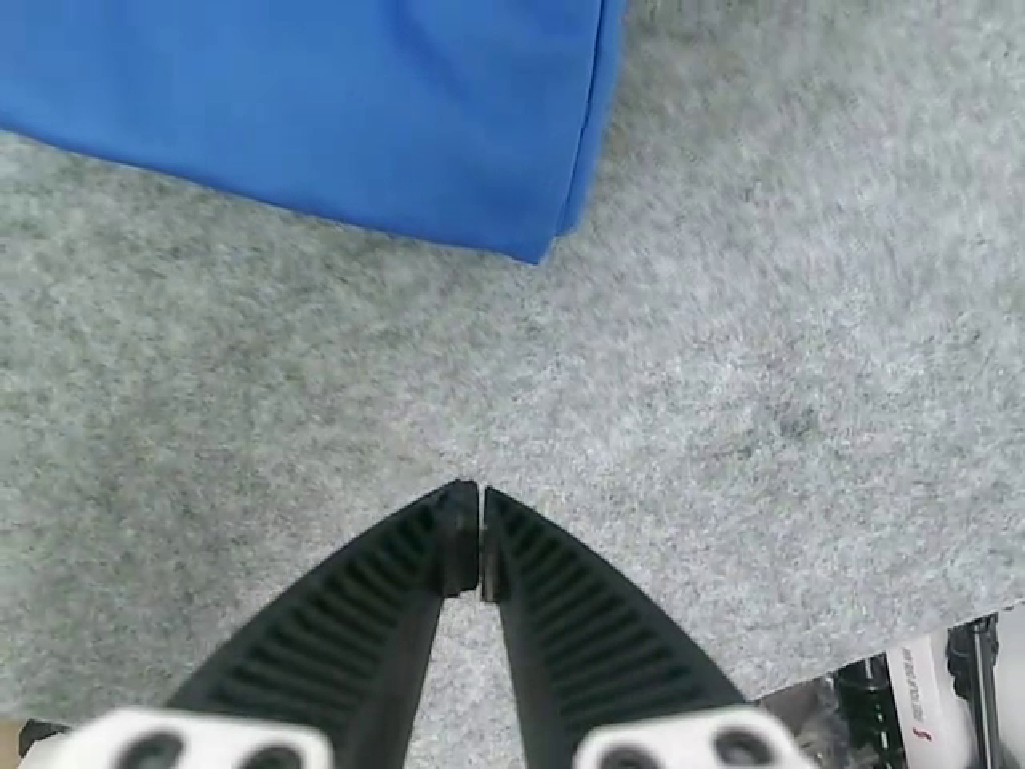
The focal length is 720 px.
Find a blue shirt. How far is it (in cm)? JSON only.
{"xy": [321, 96], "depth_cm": 17.3}
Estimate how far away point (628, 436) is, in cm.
23.4
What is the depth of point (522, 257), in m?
0.195
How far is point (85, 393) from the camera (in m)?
0.205
